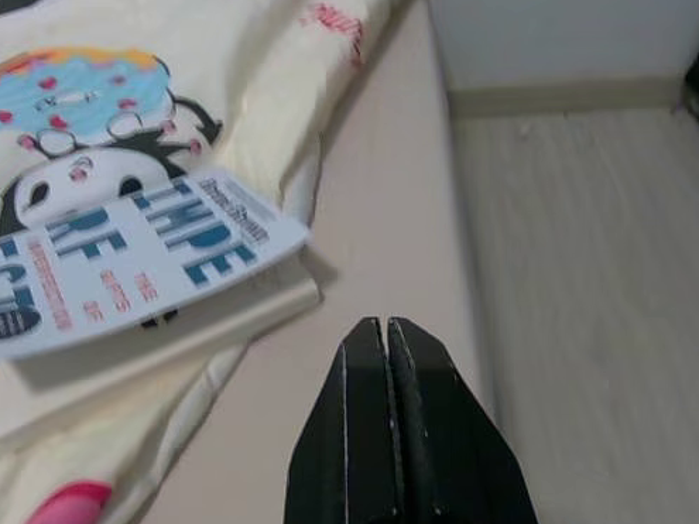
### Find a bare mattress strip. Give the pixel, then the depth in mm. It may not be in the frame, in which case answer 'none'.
(352, 267), 399 mm

